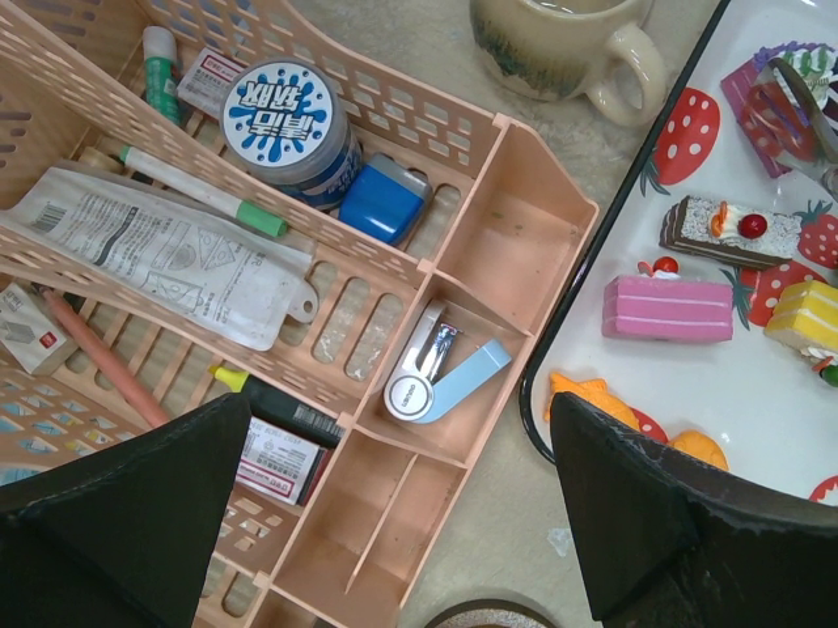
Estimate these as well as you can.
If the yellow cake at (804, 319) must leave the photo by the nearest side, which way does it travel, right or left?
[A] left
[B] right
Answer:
B
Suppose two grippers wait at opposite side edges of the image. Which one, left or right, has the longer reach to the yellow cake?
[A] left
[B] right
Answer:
A
